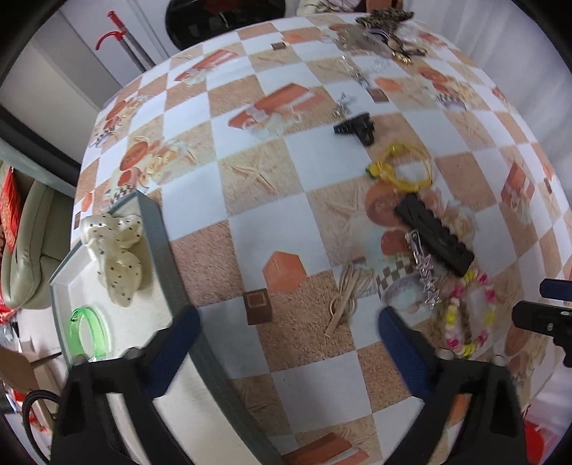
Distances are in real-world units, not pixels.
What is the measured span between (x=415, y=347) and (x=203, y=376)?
0.13 metres

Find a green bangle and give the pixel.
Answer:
(88, 333)

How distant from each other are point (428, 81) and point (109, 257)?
0.40 m

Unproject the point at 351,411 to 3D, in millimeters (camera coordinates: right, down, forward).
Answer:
(50, 130, 132)

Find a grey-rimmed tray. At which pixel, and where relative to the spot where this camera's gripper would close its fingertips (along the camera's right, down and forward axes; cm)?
(163, 246), offset (-10.7, -3.3, 3.7)

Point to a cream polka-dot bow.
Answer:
(116, 250)

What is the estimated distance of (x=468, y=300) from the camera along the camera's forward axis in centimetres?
13.7

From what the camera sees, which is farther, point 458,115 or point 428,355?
point 458,115

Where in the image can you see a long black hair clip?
[434, 236]

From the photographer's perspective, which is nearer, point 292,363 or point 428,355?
point 428,355

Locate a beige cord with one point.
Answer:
(345, 297)

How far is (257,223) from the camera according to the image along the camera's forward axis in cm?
17.3

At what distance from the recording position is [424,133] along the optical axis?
0.575ft

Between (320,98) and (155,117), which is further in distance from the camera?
(155,117)

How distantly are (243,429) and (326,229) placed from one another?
16.6 centimetres

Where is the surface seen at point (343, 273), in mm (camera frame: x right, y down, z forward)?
(40, 21, 157)

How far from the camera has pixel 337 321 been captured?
15.0 cm

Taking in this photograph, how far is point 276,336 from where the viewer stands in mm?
153

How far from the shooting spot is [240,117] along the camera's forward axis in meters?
0.20

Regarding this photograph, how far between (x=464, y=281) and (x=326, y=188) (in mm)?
144

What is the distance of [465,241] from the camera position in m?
0.15

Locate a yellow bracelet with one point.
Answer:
[404,168]

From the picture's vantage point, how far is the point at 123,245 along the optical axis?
157 millimetres
